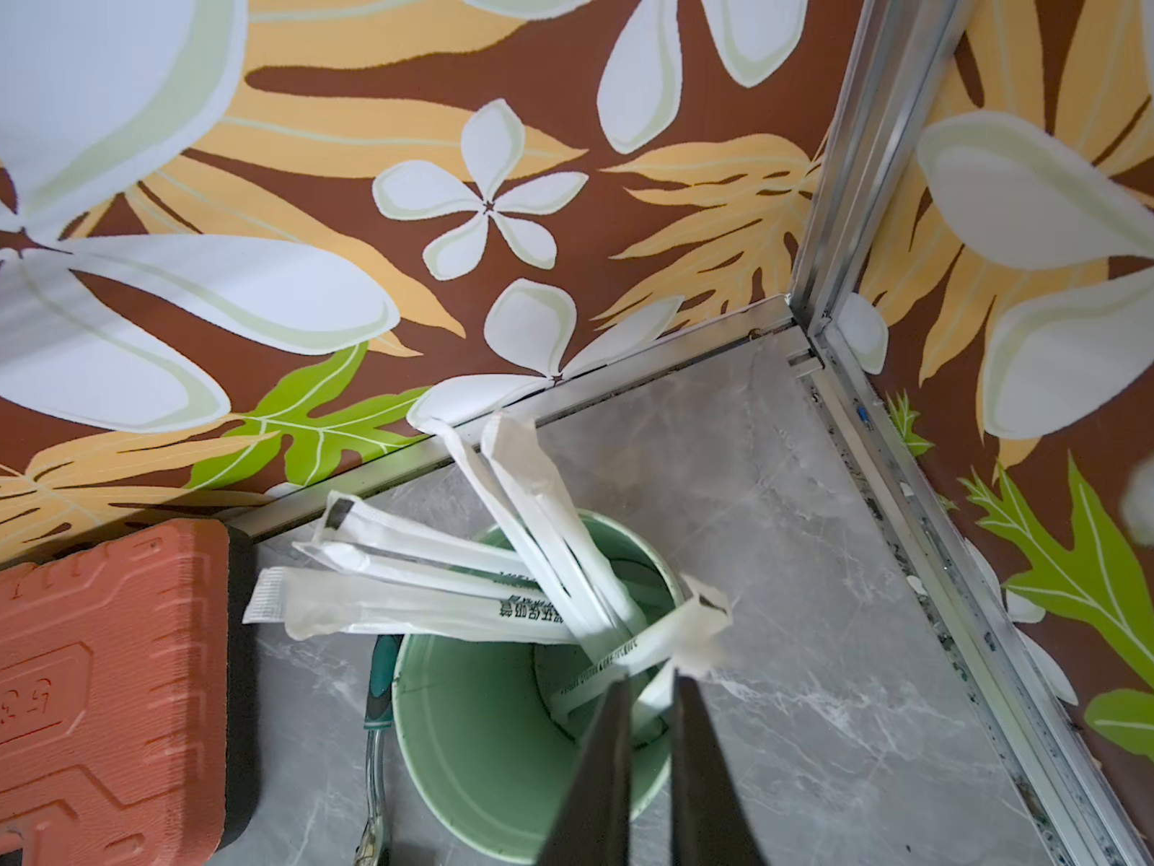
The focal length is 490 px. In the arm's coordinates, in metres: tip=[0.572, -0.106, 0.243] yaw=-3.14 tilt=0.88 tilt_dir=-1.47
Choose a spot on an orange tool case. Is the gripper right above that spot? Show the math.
Orange tool case: at (99, 647)
Where the gripper would land: (682, 676)
Gap right in the picture ~ -0.349 m
Gap up in the picture ~ 0.011 m
Picture right, in the arm's axes = (cos(yaw), sin(yaw)) = (cos(-3.14), sin(-3.14)) = (-1.000, -0.002)
Picture up, in the arm's axes = (-sin(yaw), cos(yaw)) = (0.002, -1.000)
Move = gap right * picture right + gap up * picture up = -0.349 * (-1.000, -0.002) + 0.011 * (0.002, -1.000) = (0.349, -0.010) m
Target = tip + move = (0.572, -0.106) + (0.349, -0.010) = (0.921, -0.116) m
Length of the move = sqrt(0.349**2 + (-0.010)**2) = 0.349 m
Lined up (within 0.02 m)? 0.349 >= 0.02, so no
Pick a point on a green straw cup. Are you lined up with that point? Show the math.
Green straw cup: at (488, 753)
Where the gripper would land: (682, 676)
Gap right in the picture ~ -0.078 m
Gap up in the picture ~ -0.026 m
Picture right, in the arm's axes = (cos(yaw), sin(yaw)) = (cos(-3.14), sin(-3.14)) = (-1.000, -0.002)
Picture up, in the arm's axes = (-sin(yaw), cos(yaw)) = (0.002, -1.000)
Move = gap right * picture right + gap up * picture up = -0.078 * (-1.000, -0.002) + (-0.026) * (0.002, -1.000) = (0.078, 0.026) m
Target = tip + move = (0.572, -0.106) + (0.078, 0.026) = (0.650, -0.080) m
Length of the move = sqrt(0.078**2 + 0.026**2) = 0.082 m
Lined up (within 0.02 m)? 0.082 >= 0.02, so no
